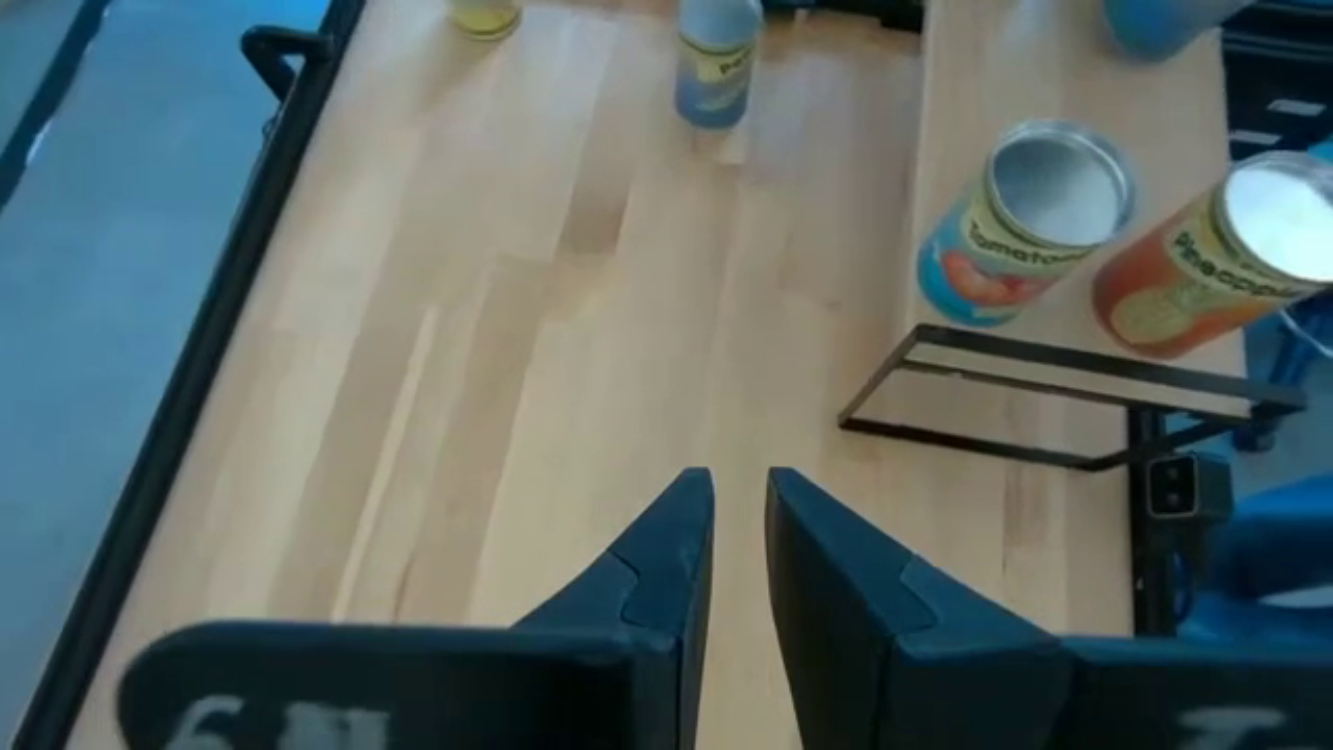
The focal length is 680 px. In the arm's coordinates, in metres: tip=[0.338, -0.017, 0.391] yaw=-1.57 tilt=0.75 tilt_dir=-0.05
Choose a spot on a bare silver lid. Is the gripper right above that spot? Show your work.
Bare silver lid: pixel (1279, 184)
Where the gripper would land: (662, 631)
Offset right in the image ≈ 0.285 m
Offset up in the image ≈ 0.185 m
Image right, in the arm's axes = (cos(yaw), sin(yaw)) = (cos(-1.57), sin(-1.57)) = (0.001, -1.000)
Image up, in the arm's axes = (-sin(yaw), cos(yaw)) = (1.000, 0.001)
Move = offset right × image right + offset up × image up = 0.285 × (0.001, -1.000) + 0.185 × (1.000, 0.001) = (0.185, -0.285) m
New position = tip + move = (0.338, -0.017) + (0.185, -0.285) = (0.523, -0.302) m
Length of the move = √(0.185² + (-0.285)²) = 0.340 m
Lined up (within 0.02 m)? 0.340 ≥ 0.02, so no
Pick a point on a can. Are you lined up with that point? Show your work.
Can: pixel (1044, 209)
Where the gripper would land: (662, 631)
Offset right in the image ≈ 0.167 m
Offset up in the image ≈ 0.168 m
Image right, in the arm's axes = (cos(yaw), sin(yaw)) = (cos(-1.57), sin(-1.57)) = (0.001, -1.000)
Image up, in the arm's axes = (-sin(yaw), cos(yaw)) = (1.000, 0.001)
Move = offset right × image right + offset up × image up = 0.167 × (0.001, -1.000) + 0.168 × (1.000, 0.001) = (0.168, -0.167) m
New position = tip + move = (0.338, -0.017) + (0.168, -0.167) = (0.506, -0.184) m
Length of the move = √(0.168² + (-0.167)²) = 0.237 m
Lined up (within 0.02 m)? 0.237 ≥ 0.02, so no
